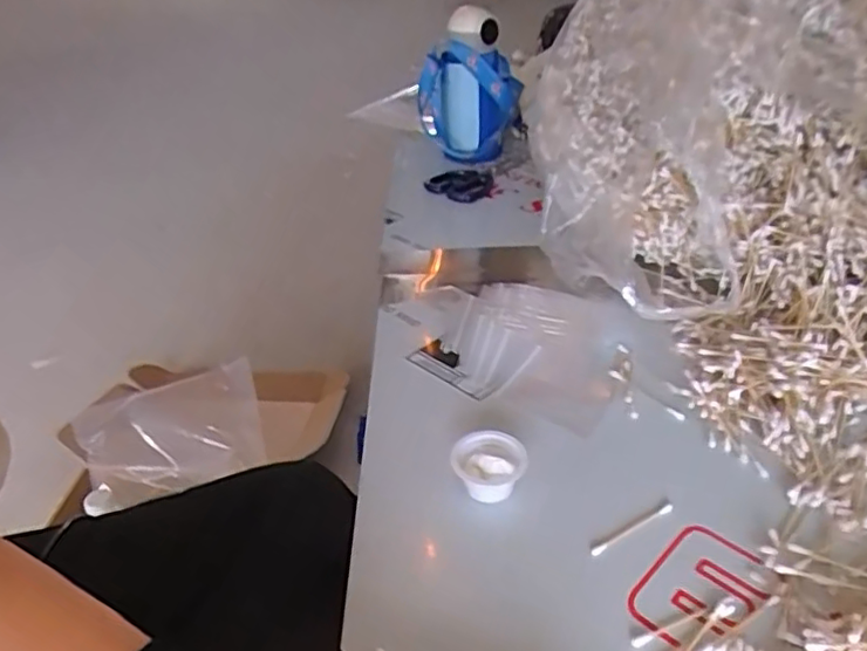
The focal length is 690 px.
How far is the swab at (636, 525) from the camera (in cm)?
47.2
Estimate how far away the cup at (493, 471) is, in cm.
50.8
